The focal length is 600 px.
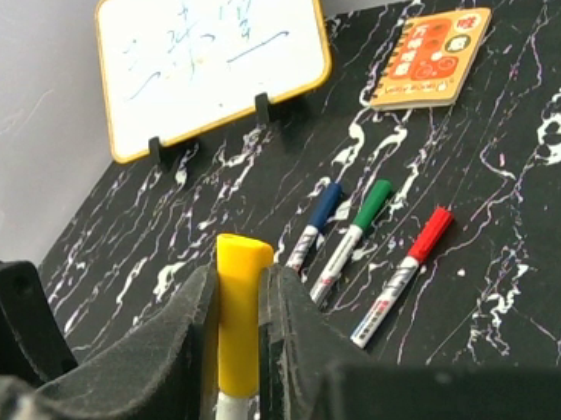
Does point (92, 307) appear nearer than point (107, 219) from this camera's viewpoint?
Yes

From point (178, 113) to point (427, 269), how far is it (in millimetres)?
360

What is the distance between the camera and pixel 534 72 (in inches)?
17.21

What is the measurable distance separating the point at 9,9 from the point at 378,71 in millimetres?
458

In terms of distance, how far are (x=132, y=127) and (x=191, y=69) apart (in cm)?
10.4

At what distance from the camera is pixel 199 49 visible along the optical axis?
0.638 metres

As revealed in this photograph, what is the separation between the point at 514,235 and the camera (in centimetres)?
36.6

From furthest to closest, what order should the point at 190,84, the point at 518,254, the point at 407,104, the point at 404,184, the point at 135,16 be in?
1. the point at 135,16
2. the point at 190,84
3. the point at 407,104
4. the point at 404,184
5. the point at 518,254

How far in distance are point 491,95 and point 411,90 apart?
0.216 feet

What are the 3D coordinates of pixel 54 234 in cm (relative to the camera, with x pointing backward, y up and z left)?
(-76.0, -3.1, 28.7)

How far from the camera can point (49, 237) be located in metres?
0.757

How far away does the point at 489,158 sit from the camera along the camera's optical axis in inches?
16.29

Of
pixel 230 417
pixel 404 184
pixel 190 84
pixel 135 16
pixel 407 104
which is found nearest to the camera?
pixel 230 417

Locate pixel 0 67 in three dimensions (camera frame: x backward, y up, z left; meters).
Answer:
(-0.712, 0.170, 0.335)

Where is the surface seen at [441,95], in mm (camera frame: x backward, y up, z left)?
(-469, 89, -125)

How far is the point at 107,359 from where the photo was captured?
8.4 centimetres

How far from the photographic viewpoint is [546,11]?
18.46 inches

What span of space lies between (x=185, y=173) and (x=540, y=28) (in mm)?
373

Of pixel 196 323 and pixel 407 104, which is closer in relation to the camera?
pixel 196 323

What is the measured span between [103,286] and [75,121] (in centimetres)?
26.8

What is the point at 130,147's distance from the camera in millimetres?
686

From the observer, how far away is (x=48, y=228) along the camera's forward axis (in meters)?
0.761

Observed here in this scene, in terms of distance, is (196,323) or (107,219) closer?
(196,323)
